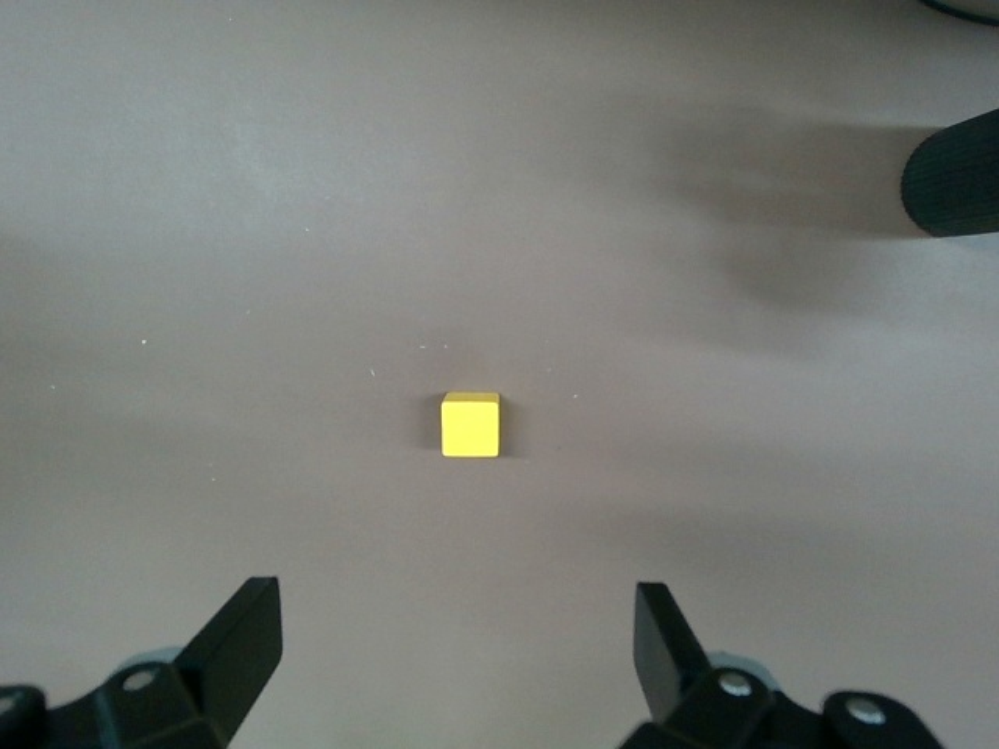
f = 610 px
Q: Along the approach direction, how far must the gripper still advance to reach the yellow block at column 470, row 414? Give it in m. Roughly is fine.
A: roughly 0.36 meters
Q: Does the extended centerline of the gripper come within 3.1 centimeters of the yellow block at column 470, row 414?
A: yes
